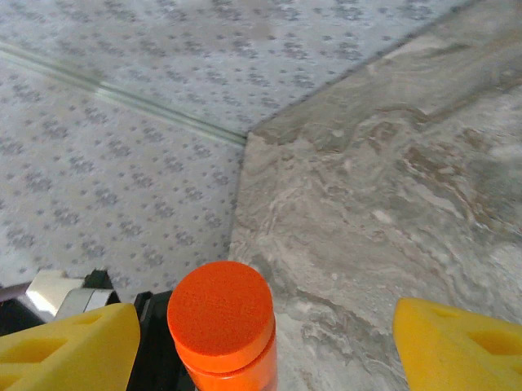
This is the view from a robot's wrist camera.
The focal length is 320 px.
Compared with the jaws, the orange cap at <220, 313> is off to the left.
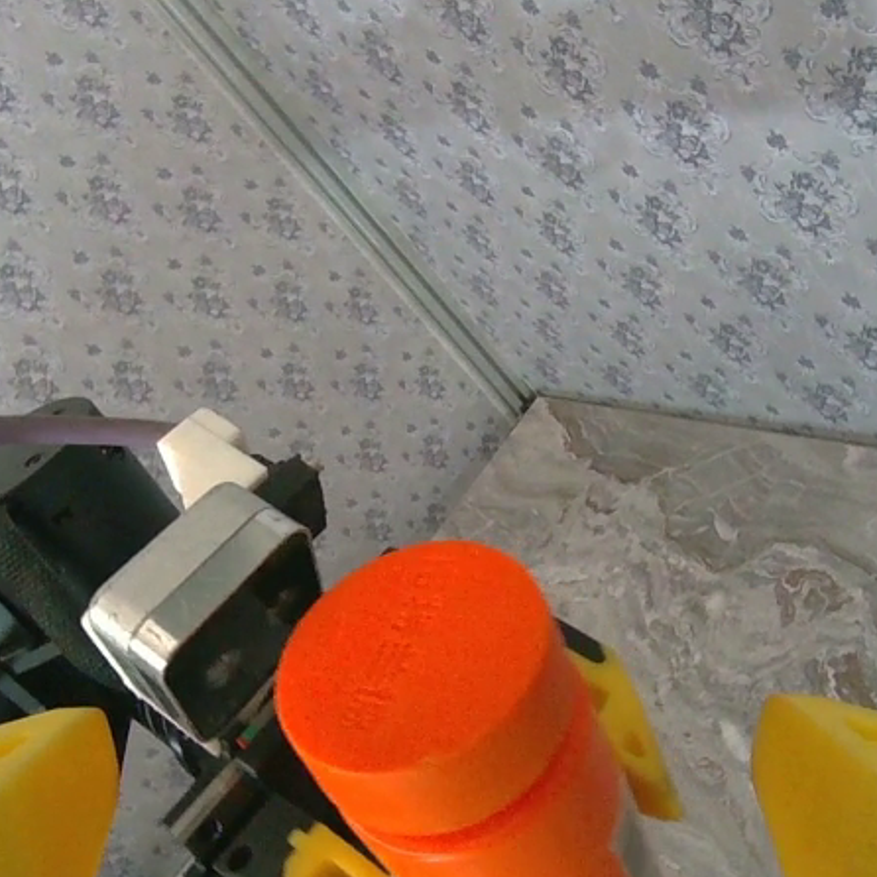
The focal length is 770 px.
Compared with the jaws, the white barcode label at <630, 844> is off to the right.
